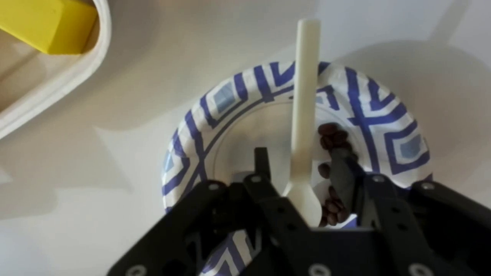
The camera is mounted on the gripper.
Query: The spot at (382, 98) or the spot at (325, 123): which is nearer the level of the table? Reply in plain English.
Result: The spot at (325, 123) is lower.
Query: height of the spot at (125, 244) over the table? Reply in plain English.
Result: It's 0.0 cm up.
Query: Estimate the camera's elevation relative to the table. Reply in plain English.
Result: It's 18.0 cm up.
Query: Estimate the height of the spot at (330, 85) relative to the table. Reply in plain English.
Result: It's 3.1 cm up.
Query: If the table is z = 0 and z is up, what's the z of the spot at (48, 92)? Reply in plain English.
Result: It's 4.1 cm up.
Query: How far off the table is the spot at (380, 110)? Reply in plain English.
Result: Its height is 3.4 cm.
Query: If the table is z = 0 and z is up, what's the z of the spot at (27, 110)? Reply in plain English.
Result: It's 4.1 cm up.
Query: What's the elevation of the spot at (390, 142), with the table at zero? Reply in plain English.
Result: Its height is 2.7 cm.
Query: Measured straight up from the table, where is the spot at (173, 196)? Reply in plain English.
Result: Its height is 3.6 cm.
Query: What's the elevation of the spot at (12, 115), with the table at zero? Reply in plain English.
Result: It's 4.0 cm up.
